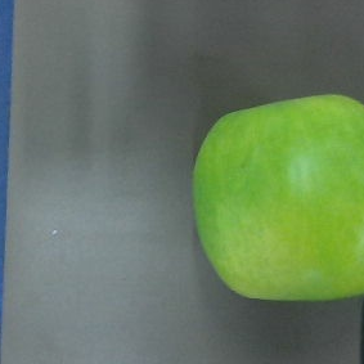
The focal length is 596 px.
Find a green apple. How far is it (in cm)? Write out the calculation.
Position in the image: (307, 195)
Opposite edges: (290, 100), (319, 300)
Size in pixels = √((319 − 290)² + (300 − 100)²) = 202 px
Actual size ≈ 7.0 cm
Depth = focal length × actual size / size in pixels = 596 × 7.0 / 202 = 20.7 cm
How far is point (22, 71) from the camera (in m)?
0.273
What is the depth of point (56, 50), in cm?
27.3
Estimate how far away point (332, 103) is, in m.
0.214
